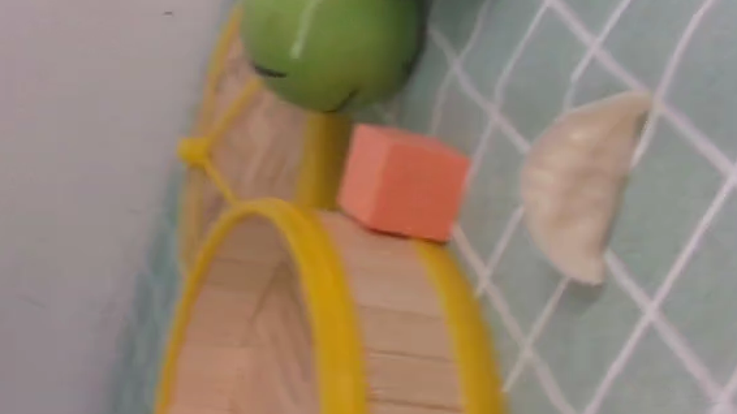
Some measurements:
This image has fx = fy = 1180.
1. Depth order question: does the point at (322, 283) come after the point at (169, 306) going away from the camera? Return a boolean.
false
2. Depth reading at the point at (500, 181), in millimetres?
438 mm
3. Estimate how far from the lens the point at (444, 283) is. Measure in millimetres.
442 mm
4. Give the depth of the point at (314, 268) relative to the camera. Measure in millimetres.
421 mm
